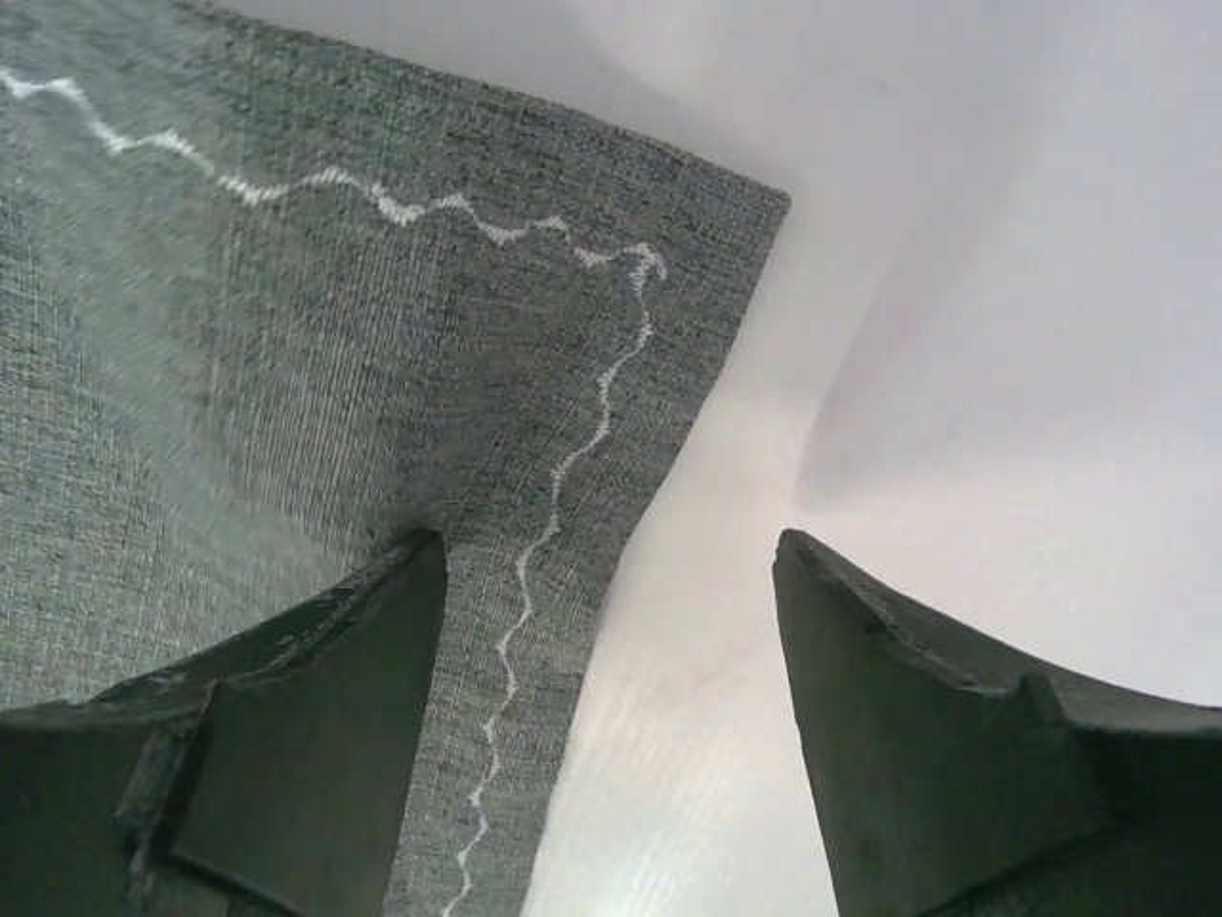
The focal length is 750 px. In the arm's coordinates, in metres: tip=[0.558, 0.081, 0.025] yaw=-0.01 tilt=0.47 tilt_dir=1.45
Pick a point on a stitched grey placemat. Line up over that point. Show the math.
Stitched grey placemat: at (337, 297)
Spot straight below the gripper: (604, 517)
Gap right in the picture ≈ -0.047 m
Gap up in the picture ≈ 0.050 m
Picture right, in the arm's axes = (cos(yaw), sin(yaw)) = (cos(-0.01), sin(-0.01)) = (1.000, -0.010)
Picture up, in the arm's axes = (-sin(yaw), cos(yaw)) = (0.010, 1.000)
Move = gap right × picture right + gap up × picture up = -0.047 × (1.000, -0.010) + 0.050 × (0.010, 1.000) = (-0.046, 0.050) m
Goal = tip + move = (0.558, 0.081) + (-0.046, 0.050) = (0.512, 0.131) m
Length of the move = √((-0.046)² + 0.050²) = 0.068 m
Lined up already (within 0.02 m)? 0.068 ≥ 0.02, so no
